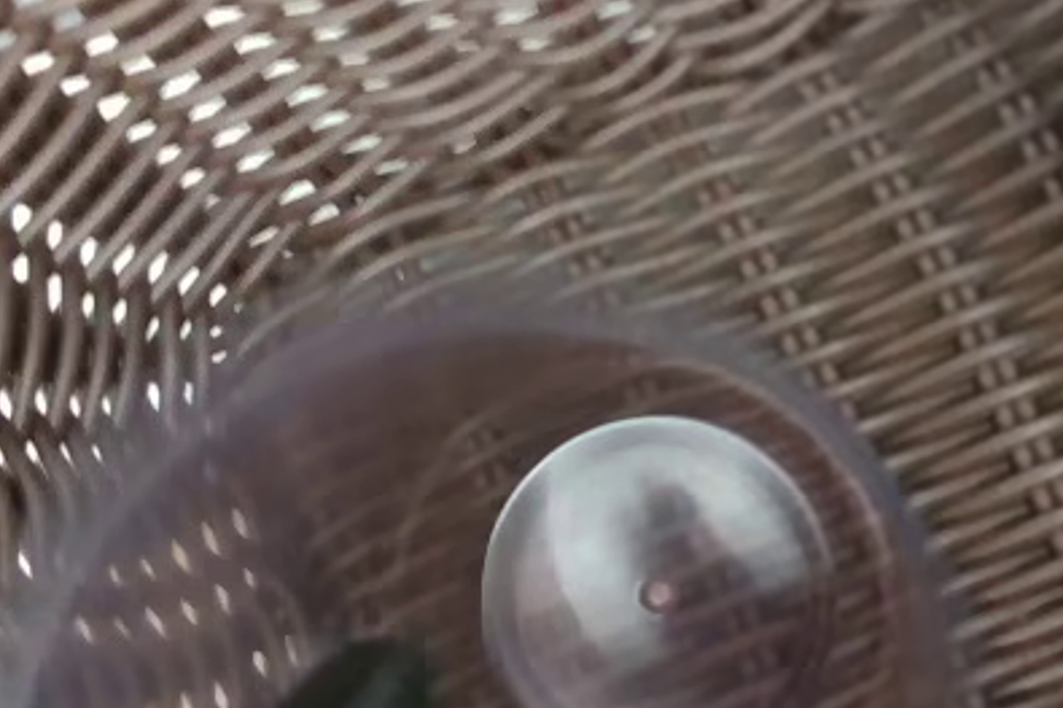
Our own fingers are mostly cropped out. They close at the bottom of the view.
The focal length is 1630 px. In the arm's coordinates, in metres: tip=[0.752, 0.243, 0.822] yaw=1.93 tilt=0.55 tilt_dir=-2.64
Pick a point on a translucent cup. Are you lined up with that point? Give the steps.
Translucent cup: pixel (647, 577)
Where the gripper would land: (828, 623)
Error right in the image: about -0.024 m
Error up in the image: about 0.006 m
Image right, in the arm's axes = (cos(yaw), sin(yaw)) = (cos(1.93), sin(1.93)) = (-0.352, 0.936)
Image up, in the arm's axes = (-sin(yaw), cos(yaw)) = (-0.936, -0.352)
Move = error right * image right + error up * image up = -0.024 * (-0.352, 0.936) + 0.006 * (-0.936, -0.352) = (0.003, -0.025) m
Target = tip + move = (0.752, 0.243) + (0.003, -0.025) = (0.755, 0.218) m
Distance to move = sqrt(0.003^2 + (-0.025)^2) = 0.025 m
Lined up (within 0.02 m)? 0.025 >= 0.02, so no
